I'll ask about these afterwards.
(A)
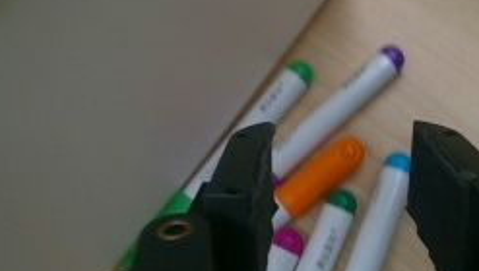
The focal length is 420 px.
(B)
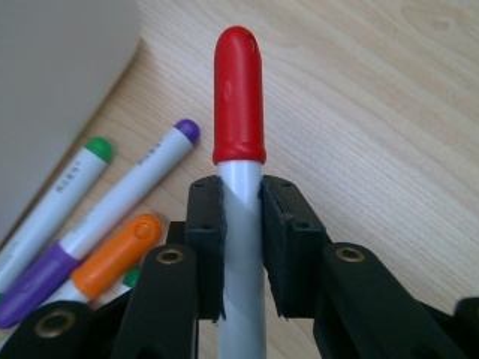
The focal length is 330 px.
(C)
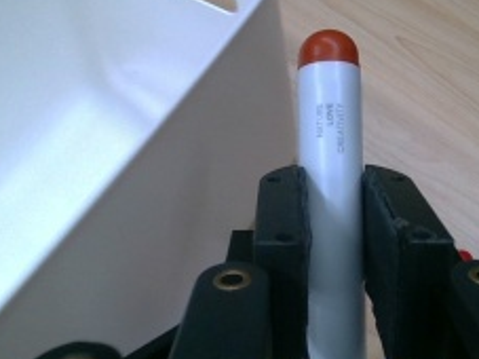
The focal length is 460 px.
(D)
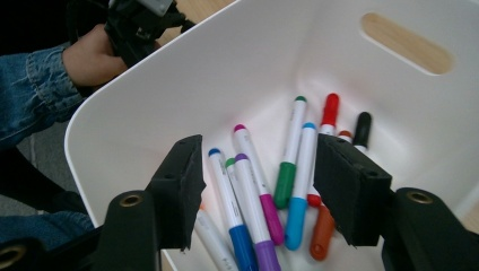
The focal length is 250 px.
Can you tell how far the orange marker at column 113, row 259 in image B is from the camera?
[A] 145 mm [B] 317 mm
A
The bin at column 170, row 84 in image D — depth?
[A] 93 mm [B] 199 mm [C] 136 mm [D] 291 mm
B
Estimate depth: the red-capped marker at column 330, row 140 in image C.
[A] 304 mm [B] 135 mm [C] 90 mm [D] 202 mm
C
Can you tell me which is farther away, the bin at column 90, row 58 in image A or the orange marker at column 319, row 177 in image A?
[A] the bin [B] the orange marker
B
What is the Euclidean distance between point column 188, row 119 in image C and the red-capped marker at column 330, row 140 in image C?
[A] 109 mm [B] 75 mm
B
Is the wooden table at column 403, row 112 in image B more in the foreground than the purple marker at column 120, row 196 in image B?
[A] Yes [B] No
B
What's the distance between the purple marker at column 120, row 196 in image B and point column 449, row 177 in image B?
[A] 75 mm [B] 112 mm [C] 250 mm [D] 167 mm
D
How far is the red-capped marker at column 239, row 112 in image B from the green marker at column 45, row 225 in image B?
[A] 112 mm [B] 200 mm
A
